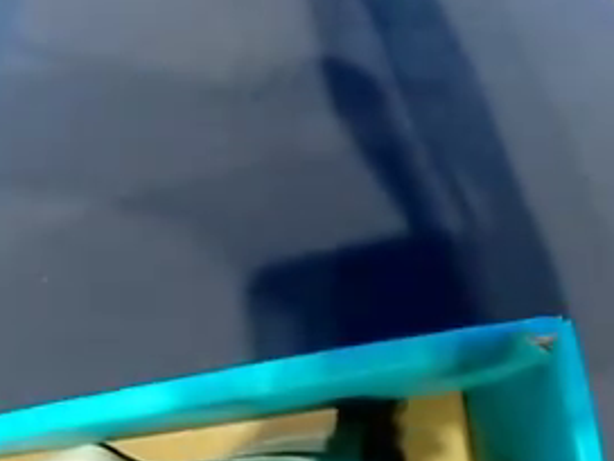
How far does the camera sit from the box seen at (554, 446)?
11.4 cm
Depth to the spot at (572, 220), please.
26.8 cm
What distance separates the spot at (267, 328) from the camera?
26.6 cm
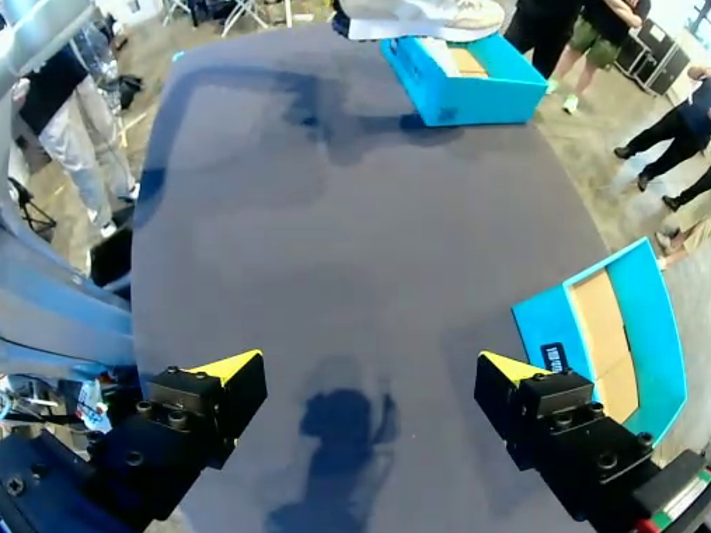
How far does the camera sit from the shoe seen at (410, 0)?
27.4 cm
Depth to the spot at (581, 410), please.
6.6 cm
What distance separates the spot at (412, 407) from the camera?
39.6 cm
